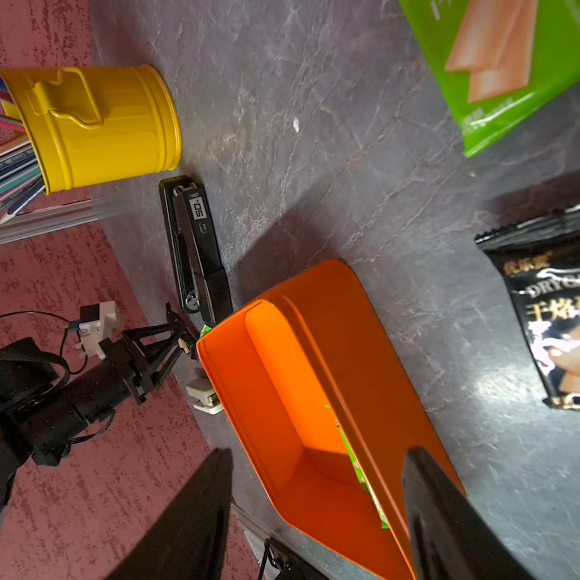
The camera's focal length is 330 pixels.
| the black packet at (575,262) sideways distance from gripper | Right: 0.09 meters |
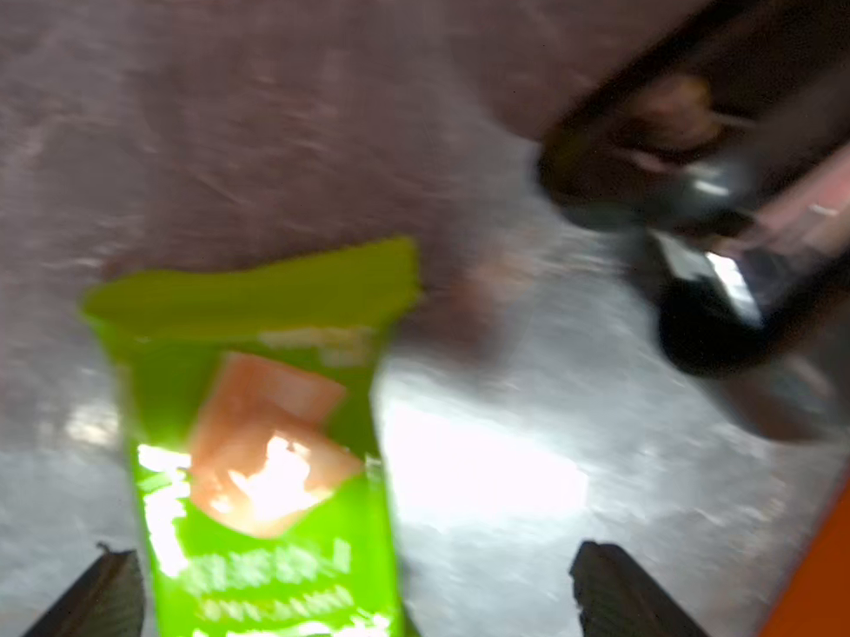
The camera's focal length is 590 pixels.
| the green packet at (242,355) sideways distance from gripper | Left: 0.02 meters |
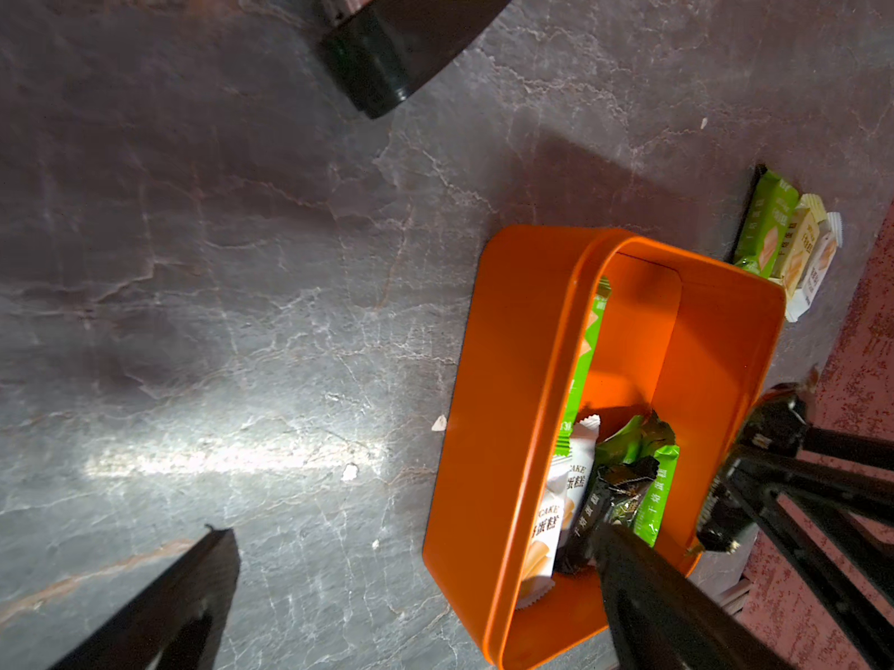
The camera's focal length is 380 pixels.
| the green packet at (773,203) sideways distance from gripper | Right: 0.26 meters |
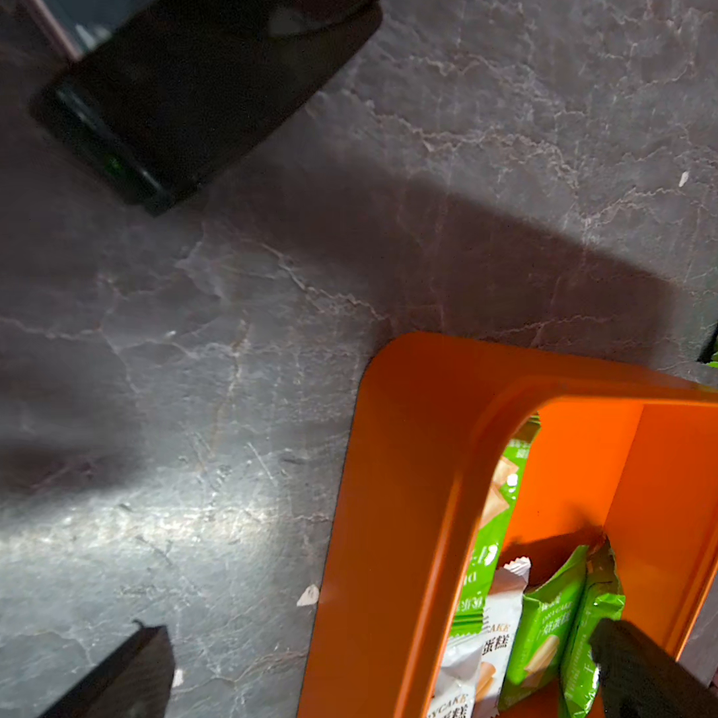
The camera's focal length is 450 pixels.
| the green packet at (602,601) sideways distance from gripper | Right: 0.11 meters |
